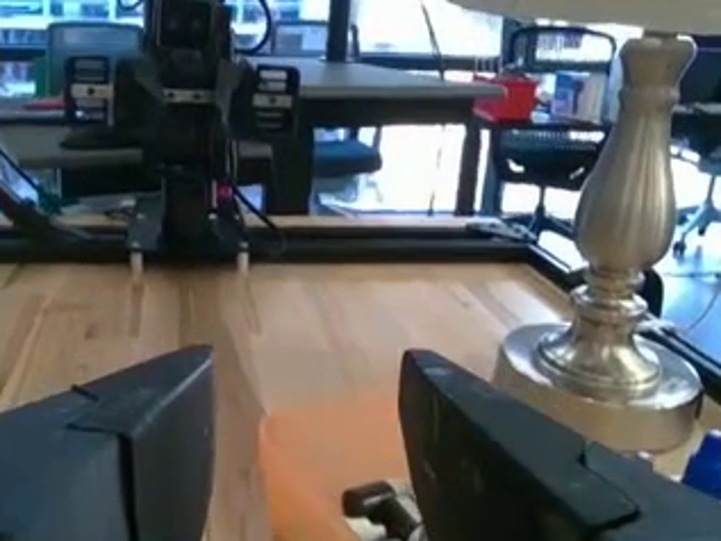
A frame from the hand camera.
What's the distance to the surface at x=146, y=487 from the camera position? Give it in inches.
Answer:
2.7 in
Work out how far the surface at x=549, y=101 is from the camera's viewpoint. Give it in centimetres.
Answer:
254.0 cm
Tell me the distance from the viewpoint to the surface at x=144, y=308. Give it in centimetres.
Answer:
61.5 cm
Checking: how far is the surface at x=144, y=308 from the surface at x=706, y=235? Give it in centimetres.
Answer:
386.9 cm
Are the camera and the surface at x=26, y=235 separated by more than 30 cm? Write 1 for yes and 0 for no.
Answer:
1
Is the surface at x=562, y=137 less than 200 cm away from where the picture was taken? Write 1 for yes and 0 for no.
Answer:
0
